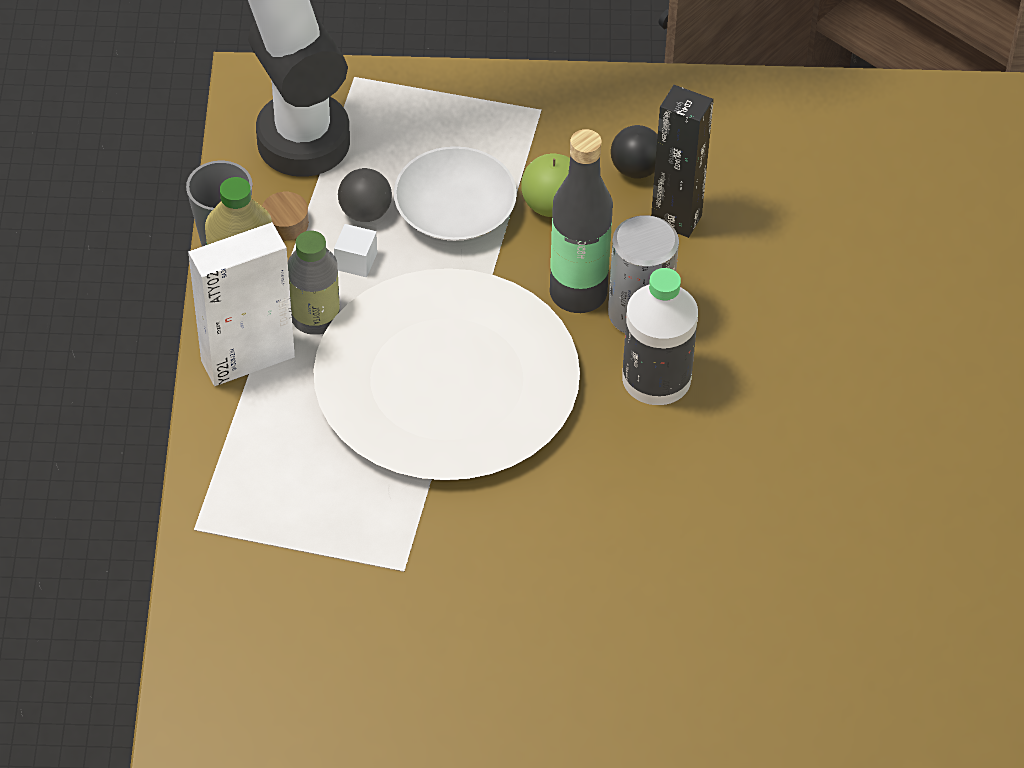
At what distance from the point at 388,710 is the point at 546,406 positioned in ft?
1.231

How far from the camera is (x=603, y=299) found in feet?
9.752

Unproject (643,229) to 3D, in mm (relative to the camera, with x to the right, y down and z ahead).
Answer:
(131, -154, 2877)

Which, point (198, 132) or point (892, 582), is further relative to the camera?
point (198, 132)

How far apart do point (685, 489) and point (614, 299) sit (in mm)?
219

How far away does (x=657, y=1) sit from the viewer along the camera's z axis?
449.2 centimetres

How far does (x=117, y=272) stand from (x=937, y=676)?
5.865ft

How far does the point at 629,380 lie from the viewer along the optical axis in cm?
289.0

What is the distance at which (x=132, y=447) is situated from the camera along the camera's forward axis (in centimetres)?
396.1

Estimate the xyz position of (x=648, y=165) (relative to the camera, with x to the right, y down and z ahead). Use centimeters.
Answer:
(14.4, -23.1, 304.5)

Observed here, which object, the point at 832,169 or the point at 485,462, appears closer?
the point at 485,462

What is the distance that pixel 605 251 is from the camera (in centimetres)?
290.8

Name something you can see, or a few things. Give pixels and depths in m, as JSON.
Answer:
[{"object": "bowl", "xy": [455, 193], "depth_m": 3.057}, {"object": "bottle", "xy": [581, 230], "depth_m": 2.863}]

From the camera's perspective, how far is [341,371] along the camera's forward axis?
290.2 cm

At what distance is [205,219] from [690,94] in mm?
507

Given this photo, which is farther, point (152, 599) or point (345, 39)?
point (345, 39)

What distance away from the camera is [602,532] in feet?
9.198

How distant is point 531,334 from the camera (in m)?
2.935
